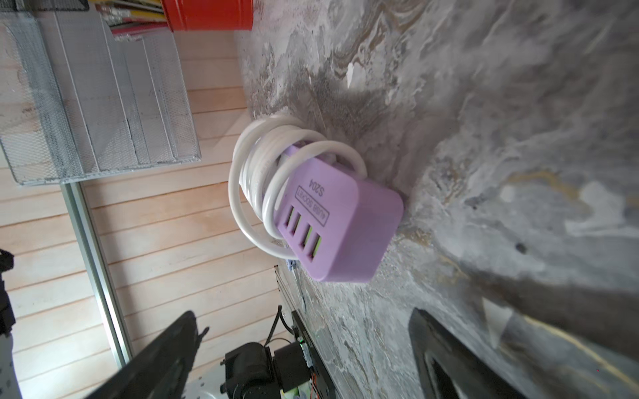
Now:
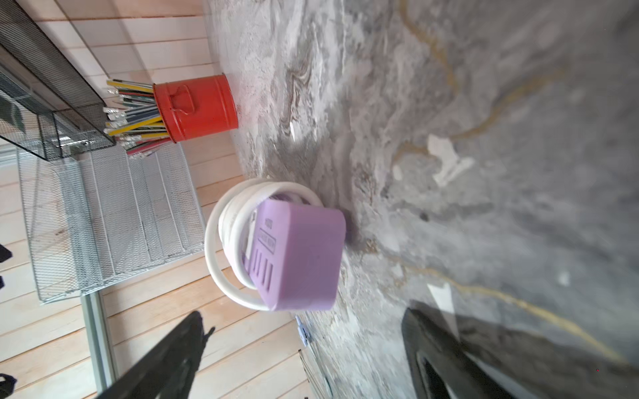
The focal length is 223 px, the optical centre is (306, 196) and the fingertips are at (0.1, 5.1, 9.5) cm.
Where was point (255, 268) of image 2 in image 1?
[287, 224]
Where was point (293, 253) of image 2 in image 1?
[352, 235]
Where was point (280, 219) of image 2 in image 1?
[341, 194]
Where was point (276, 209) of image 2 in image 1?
[332, 179]
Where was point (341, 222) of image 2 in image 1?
[399, 209]
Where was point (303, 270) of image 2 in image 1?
[354, 250]
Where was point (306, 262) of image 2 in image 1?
[359, 243]
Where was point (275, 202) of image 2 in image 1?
[332, 171]
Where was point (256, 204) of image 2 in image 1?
[302, 161]
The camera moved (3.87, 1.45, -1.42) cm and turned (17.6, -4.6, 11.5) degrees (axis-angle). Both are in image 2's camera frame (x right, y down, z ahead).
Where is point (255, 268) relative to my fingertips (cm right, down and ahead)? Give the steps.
In image 1: (287, 224)
Lens distortion: small
With the camera's turn undone = (287, 224) rotated by (-17.6, 4.6, -11.5) degrees = (318, 300)
Shift in x = 318 - 255 = 63 px
Pixels from centre = 318 - 306 = 12 px
Depth = (focal length * move right - pixels from centre * move ahead) / shift = (223 * 3.87 - 12 * (-1.42)) / 63 = (863.01 - (-17.04)) / 63 = 880.05 / 63 = 14.0 cm
Right of the camera ≈ -3.2 cm
Down from the camera ≈ 4.2 cm
From the fingertips = (right, down, depth) - fingertips = (-3.2, 4.2, 14.0) - (0.1, 5.1, 9.5) = (-3.3, -0.9, 4.5) cm
Is that point where the fingertips would close? no
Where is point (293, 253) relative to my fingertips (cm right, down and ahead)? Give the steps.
In image 1: (352, 235)
Lens distortion: small
With the camera's turn undone = (352, 235) rotated by (-17.6, 4.6, -11.5) degrees = (392, 300)
Shift in x = 392 - 293 = 99 px
Pixels from centre = 392 - 306 = 86 px
Depth = (focal length * move right - pixels from centre * move ahead) / shift = (223 * 3.87 - 86 * (-1.42)) / 99 = (863.01 - (-122.12)) / 99 = 985.13 / 99 = 10.0 cm
Right of the camera ≈ -0.6 cm
Down from the camera ≈ 2.3 cm
From the fingertips = (right, down, depth) - fingertips = (-0.6, 2.3, 10.0) - (0.1, 5.1, 9.5) = (-0.7, -2.8, 0.5) cm
Is that point where the fingertips would close? no
